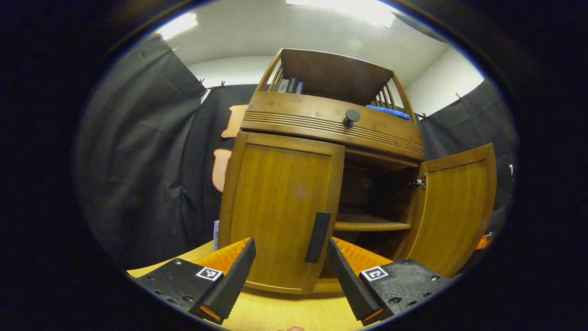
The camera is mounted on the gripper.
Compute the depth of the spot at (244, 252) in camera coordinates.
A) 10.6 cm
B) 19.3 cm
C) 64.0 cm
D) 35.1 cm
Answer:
A
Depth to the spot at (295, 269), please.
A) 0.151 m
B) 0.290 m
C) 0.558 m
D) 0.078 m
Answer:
B
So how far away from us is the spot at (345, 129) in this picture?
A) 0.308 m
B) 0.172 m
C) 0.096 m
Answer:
A
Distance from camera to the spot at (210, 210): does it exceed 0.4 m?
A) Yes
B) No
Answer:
A
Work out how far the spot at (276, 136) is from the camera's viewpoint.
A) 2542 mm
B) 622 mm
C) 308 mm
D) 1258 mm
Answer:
C
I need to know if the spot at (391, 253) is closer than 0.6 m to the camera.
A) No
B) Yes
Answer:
B
